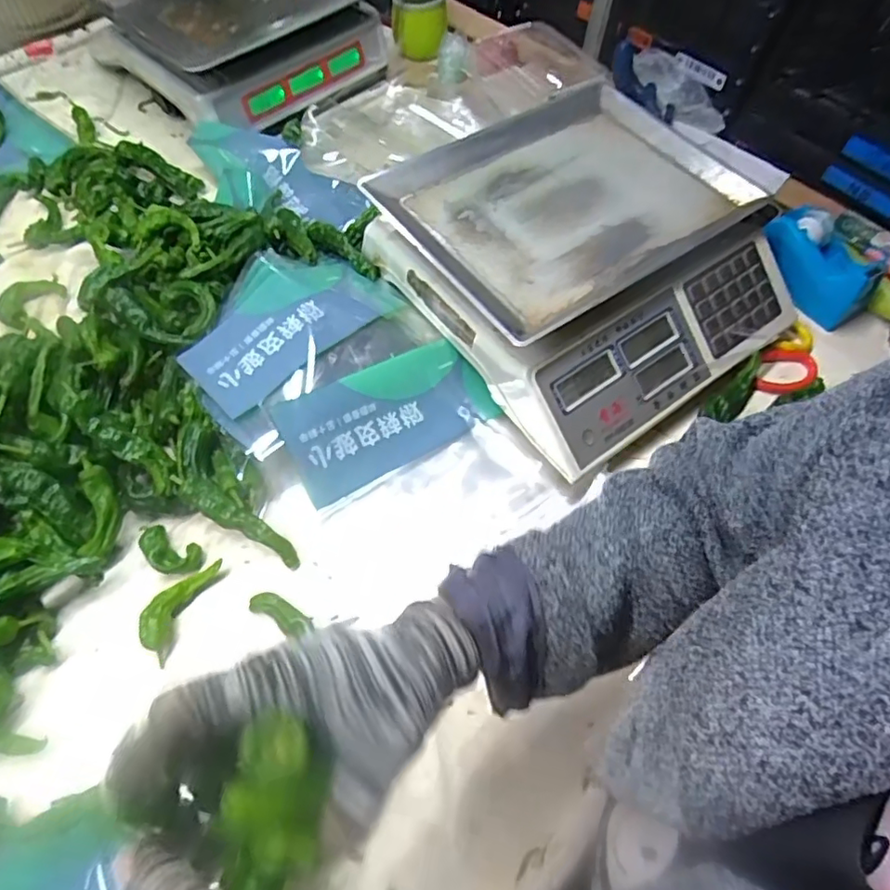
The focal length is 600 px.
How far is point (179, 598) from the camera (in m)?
0.481
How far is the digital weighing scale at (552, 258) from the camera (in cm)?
63.6
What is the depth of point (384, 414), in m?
0.564
